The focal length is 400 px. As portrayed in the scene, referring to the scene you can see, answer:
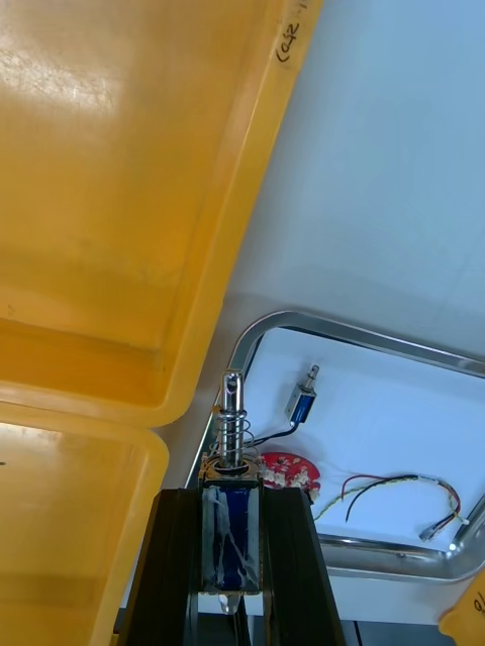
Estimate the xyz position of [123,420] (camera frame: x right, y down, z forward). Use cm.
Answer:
(-6.8, 6.6, 24.5)

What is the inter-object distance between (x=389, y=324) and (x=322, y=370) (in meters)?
0.07

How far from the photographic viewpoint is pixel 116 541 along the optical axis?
0.972ft

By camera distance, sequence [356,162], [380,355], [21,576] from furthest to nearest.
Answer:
[21,576] > [380,355] > [356,162]

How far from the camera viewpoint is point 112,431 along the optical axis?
9.74 inches

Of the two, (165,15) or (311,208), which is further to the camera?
(311,208)

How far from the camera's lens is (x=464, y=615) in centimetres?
48.1

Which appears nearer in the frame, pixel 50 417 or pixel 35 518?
pixel 50 417

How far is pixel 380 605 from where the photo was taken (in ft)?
1.58

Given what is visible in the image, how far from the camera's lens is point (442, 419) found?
1.210ft

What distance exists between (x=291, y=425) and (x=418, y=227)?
0.623 ft

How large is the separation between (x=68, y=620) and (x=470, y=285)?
19.44 inches

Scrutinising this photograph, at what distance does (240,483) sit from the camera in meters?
0.10

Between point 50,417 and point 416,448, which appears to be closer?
point 50,417

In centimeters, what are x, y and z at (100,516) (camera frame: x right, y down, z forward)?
(-12.1, 18.5, 35.9)

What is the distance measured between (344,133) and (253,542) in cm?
25.3

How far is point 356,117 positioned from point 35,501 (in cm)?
39.6

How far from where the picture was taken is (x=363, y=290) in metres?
0.31

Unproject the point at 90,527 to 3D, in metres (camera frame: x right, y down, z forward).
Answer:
(-0.131, 0.198, 0.362)

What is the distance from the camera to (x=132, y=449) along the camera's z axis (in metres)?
0.33

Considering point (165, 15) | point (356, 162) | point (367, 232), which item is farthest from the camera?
point (367, 232)

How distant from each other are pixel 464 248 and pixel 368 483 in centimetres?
23.8

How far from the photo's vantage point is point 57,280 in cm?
27.3
